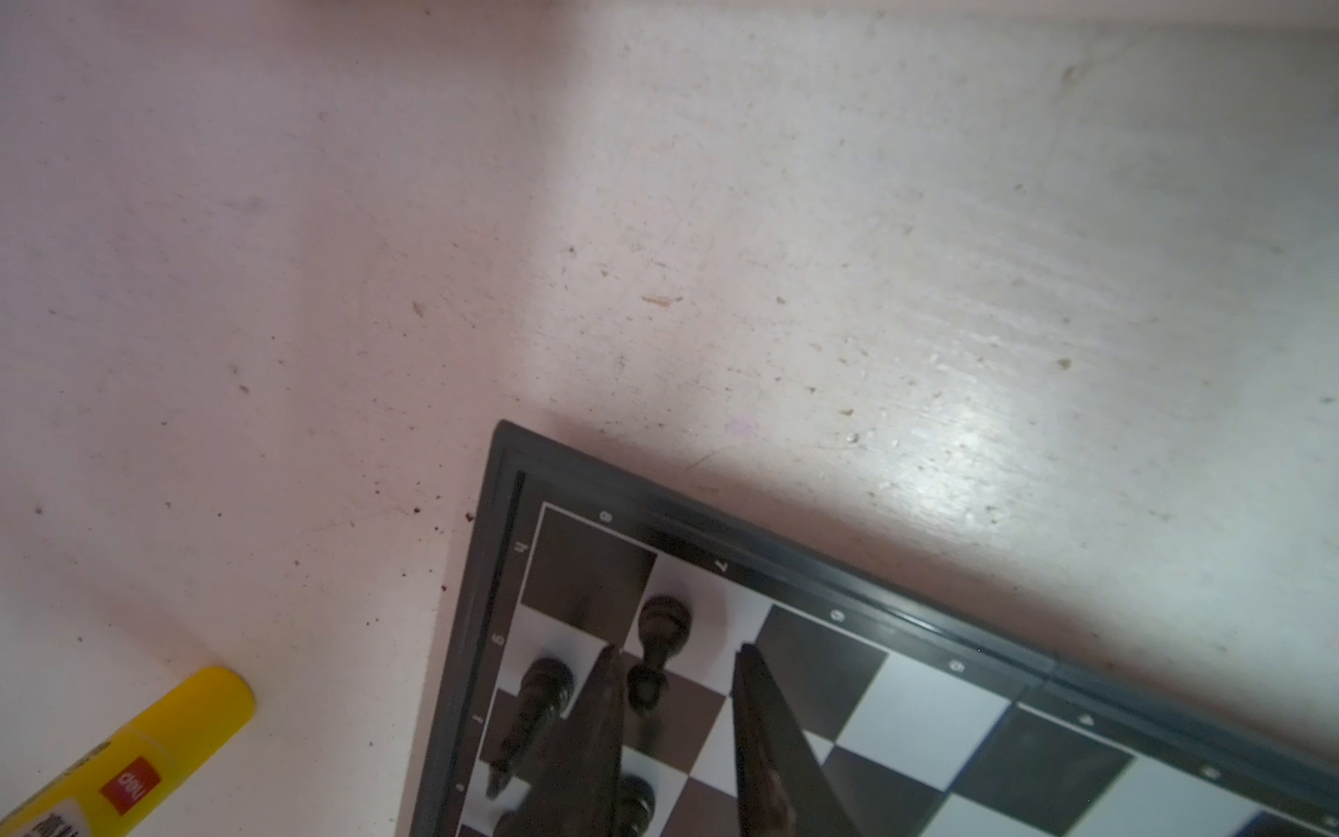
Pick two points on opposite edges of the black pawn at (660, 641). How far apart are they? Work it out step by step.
Actual size ~ 2.7 cm
Opposite edges: (647, 714), (669, 596)
Size in the image = sqrt((669 - 647)**2 + (714 - 596)**2) = 120 px
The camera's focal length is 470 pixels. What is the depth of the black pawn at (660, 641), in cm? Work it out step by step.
Depth = focal length * actual size / size in the image = 470 * 2.7 / 120 = 10.6 cm
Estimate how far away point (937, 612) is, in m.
0.10
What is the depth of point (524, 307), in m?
0.12
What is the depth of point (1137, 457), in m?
0.10
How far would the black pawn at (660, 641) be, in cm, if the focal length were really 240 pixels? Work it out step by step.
Depth = focal length * actual size / size in the image = 240 * 2.7 / 120 = 5.4 cm
